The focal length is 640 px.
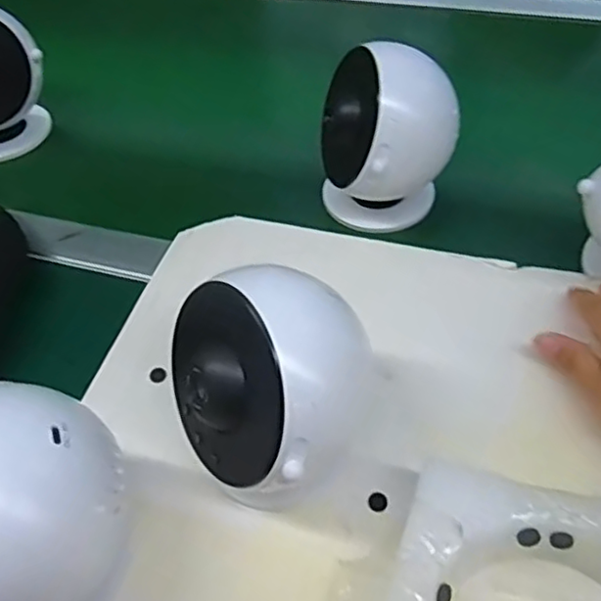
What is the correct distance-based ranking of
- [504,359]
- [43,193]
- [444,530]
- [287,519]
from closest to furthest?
1. [444,530]
2. [287,519]
3. [504,359]
4. [43,193]

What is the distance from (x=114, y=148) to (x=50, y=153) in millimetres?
59

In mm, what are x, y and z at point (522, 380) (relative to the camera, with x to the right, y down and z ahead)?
(131, 47, 384)

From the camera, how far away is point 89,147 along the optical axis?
0.593m

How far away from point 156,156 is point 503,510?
16.97 inches

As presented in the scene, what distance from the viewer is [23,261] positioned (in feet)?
1.528

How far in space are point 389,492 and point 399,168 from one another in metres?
0.204

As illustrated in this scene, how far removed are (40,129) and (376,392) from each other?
41.0 centimetres

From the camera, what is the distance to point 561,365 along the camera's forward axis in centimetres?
36.6

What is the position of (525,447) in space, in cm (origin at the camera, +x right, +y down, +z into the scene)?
(12.3, 8.0, 35.7)

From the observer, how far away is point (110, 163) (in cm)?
58.7

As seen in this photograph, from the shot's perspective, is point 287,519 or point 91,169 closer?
point 287,519

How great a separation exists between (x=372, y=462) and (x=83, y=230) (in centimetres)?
28.8

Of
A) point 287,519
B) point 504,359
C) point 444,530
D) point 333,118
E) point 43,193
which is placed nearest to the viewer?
point 444,530

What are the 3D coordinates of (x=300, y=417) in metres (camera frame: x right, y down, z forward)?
(0.000, 0.049, 0.277)

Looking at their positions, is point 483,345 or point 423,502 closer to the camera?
point 423,502

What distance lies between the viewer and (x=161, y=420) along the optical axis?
404 millimetres

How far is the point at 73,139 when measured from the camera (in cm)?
59.5

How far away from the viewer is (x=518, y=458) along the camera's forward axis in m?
0.352

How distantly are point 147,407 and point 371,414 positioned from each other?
139 millimetres

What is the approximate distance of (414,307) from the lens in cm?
43.8

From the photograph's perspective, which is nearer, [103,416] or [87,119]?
[103,416]

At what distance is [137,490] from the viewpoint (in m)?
0.351
